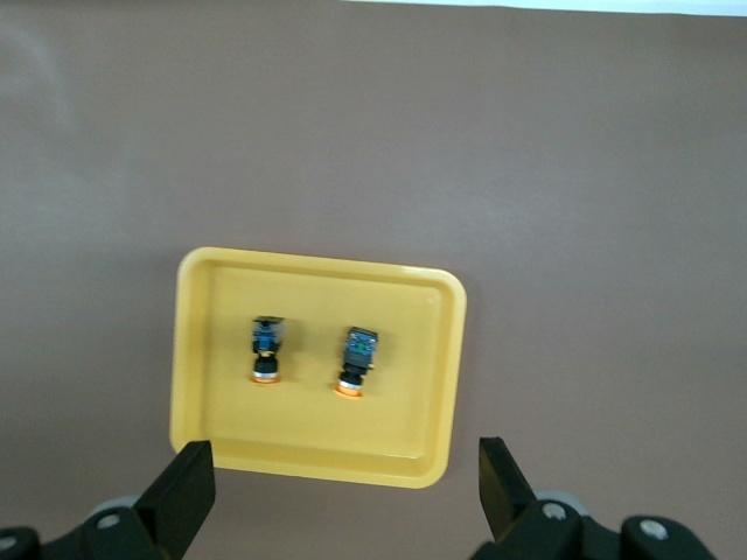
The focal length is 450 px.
width of the yellow tray - 33.3 centimeters.
